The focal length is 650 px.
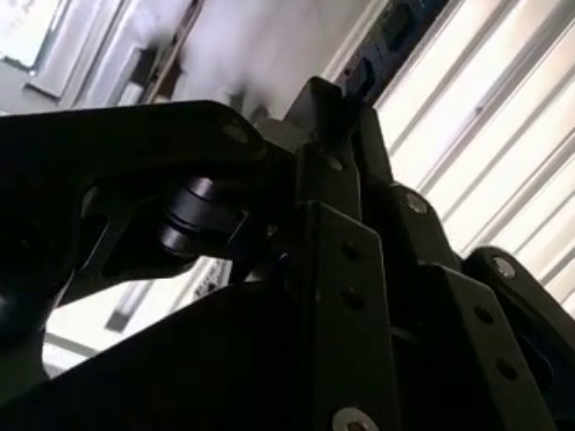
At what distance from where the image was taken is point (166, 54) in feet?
0.719

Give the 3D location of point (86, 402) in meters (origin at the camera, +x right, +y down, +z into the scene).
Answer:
(-0.020, 0.018, 0.066)

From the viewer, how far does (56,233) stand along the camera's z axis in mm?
77

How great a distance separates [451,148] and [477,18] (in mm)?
54

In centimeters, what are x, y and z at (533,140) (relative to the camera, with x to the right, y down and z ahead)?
(9.7, -3.0, 25.2)

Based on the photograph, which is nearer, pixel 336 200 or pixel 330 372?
pixel 330 372

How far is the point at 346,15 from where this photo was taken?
216mm

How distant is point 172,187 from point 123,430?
0.043m

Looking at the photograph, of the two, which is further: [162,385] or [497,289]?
[497,289]

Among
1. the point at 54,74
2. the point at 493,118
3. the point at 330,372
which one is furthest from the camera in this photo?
the point at 493,118

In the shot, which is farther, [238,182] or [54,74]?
[54,74]

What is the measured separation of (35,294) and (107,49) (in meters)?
0.165

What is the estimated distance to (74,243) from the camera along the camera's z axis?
0.255ft

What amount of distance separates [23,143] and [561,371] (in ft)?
0.279

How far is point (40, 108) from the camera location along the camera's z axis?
235 millimetres

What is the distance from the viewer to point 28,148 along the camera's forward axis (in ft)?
0.278

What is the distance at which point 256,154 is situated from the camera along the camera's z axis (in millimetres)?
107

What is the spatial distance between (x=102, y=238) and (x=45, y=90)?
146mm

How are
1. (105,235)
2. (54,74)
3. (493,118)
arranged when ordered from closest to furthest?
(105,235), (54,74), (493,118)

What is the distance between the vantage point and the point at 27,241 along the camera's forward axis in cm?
7.4

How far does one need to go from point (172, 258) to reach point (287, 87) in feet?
0.452

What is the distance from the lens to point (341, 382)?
0.227ft

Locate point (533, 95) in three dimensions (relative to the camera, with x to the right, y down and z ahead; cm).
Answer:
(9.3, -4.5, 24.0)
